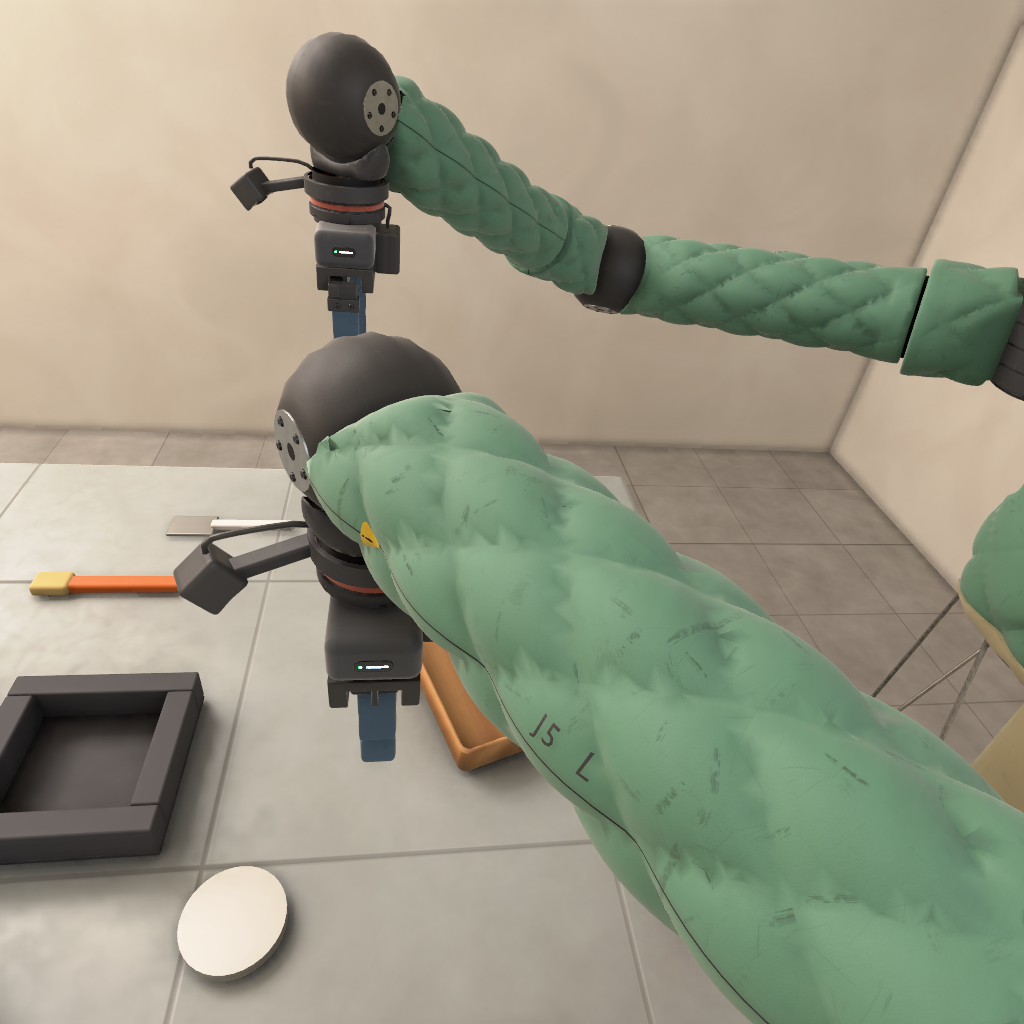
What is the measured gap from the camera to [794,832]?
0.15 meters

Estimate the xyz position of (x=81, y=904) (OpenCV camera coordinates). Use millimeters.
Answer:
(-290, 264, 463)

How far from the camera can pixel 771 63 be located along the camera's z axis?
5.926ft

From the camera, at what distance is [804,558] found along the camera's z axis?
2.06 metres

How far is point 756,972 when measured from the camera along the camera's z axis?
150mm

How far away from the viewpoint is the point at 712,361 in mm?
2318

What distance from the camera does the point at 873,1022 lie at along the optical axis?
0.13 meters

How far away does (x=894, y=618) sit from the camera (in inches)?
74.27

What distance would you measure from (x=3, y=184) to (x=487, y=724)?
2.00 metres

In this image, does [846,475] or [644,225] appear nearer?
[644,225]

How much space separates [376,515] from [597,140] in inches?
75.92

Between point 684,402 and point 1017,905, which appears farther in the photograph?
point 684,402

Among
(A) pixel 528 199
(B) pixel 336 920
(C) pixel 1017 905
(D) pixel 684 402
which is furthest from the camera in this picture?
(D) pixel 684 402

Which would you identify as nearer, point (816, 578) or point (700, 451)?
point (816, 578)

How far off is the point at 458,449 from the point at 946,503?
2.23 m

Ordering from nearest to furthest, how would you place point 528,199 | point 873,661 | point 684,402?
1. point 528,199
2. point 873,661
3. point 684,402

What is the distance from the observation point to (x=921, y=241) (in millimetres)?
2153

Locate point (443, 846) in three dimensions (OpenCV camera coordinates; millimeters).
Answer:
(-52, 254, 521)

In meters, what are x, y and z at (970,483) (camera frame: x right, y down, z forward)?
(1.312, -0.082, 1.967)

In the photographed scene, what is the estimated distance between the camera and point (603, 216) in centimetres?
198.9

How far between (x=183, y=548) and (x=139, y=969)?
42.1 centimetres

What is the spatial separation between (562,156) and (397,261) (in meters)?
1.49

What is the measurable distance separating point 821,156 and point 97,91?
191.2cm
